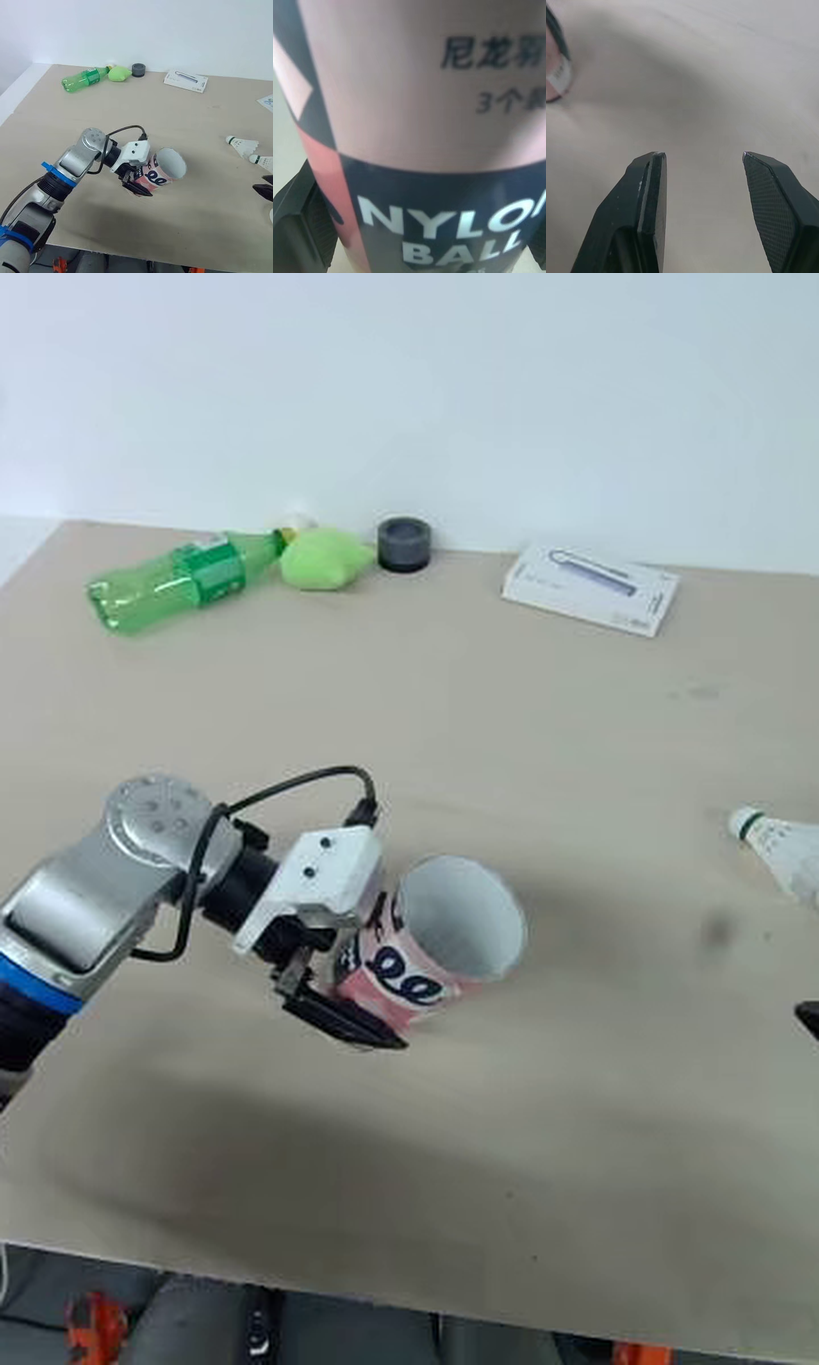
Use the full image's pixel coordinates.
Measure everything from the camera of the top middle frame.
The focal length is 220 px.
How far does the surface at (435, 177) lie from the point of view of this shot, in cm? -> 4.8
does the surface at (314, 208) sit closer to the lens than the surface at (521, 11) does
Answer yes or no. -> No
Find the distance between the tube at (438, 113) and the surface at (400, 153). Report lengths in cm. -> 1.2
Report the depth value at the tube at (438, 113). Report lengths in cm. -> 4.0
